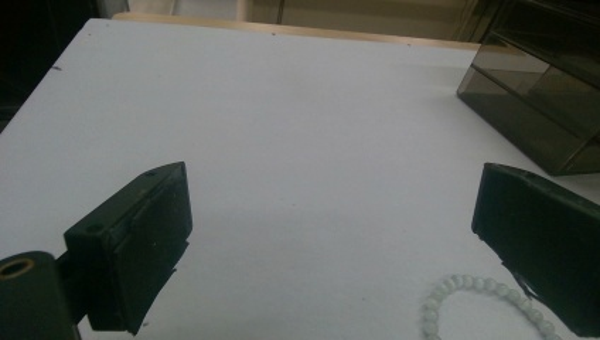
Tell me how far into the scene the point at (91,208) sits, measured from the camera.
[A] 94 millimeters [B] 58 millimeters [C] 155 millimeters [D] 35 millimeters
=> C
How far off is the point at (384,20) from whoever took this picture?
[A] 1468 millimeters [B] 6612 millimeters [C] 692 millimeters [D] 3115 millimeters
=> A
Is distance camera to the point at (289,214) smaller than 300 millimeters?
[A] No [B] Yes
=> B
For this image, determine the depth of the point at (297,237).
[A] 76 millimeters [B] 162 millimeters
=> B
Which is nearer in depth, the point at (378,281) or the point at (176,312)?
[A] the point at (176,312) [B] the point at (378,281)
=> A
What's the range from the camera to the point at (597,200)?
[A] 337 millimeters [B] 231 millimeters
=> B
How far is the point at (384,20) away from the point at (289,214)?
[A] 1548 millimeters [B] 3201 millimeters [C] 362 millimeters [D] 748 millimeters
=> A
